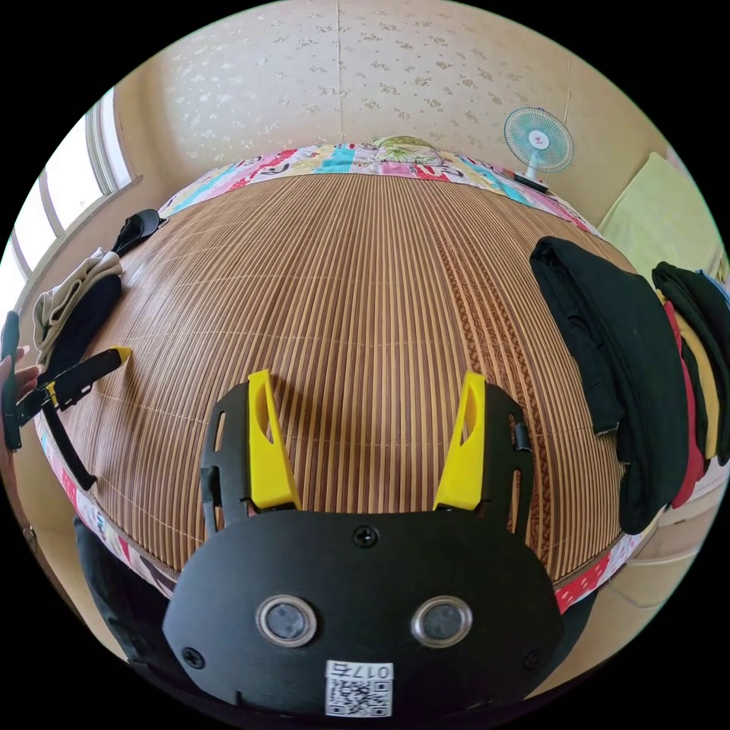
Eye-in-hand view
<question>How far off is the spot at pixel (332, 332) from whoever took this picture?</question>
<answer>17.8cm</answer>
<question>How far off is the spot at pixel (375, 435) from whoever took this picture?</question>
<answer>13.9cm</answer>
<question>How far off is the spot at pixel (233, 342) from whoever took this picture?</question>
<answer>17.4cm</answer>
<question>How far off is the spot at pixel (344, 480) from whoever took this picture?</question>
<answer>12.5cm</answer>
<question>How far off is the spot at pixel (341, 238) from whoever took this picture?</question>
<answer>25.7cm</answer>
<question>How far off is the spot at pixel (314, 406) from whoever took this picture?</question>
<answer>14.7cm</answer>
